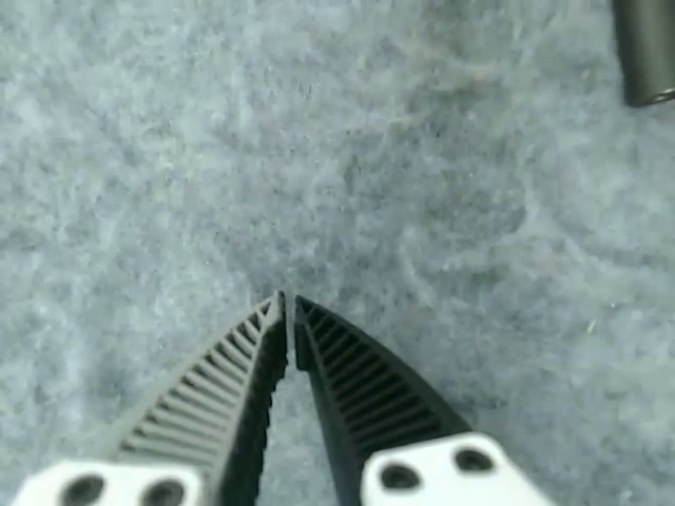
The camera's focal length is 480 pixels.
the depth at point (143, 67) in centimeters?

13.7 centimetres

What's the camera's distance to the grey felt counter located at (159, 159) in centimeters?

13.7 centimetres

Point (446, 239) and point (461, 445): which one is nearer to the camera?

point (461, 445)

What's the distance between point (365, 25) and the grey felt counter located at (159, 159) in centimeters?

7.2 centimetres

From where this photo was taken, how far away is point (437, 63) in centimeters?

14.3 centimetres

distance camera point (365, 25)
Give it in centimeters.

14.2 centimetres

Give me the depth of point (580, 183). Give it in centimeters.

14.7 centimetres

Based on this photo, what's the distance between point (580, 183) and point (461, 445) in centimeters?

10.4 centimetres

